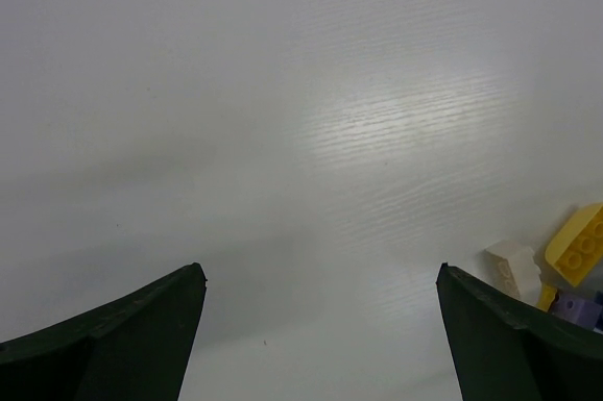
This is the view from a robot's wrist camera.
Q1. If the left half of the photo were blacked out, could you still see the purple brick seen at (x=569, y=306)?
A1. yes

Q2. Would it be wrong to say the gripper is to the left of the purple brick seen at (x=569, y=306) in the wrist camera image?
A2. no

